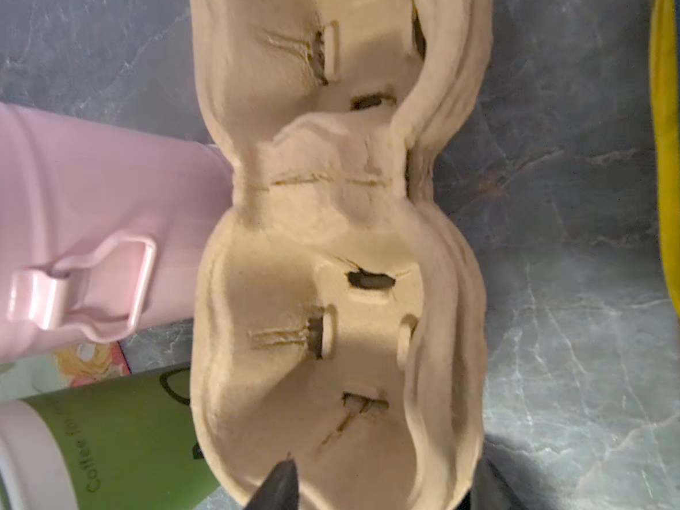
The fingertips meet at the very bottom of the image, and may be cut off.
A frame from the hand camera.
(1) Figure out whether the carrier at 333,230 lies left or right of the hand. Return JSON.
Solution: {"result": "left"}
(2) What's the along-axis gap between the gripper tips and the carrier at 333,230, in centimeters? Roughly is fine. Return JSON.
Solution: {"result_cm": 5}
